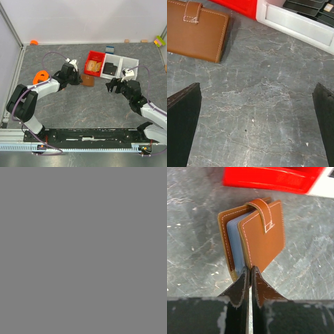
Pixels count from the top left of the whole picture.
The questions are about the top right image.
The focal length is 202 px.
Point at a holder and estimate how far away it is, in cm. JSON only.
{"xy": [188, 28], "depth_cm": 28.4}
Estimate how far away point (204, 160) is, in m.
0.262
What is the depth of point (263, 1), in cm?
25.3
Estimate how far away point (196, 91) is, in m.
0.134
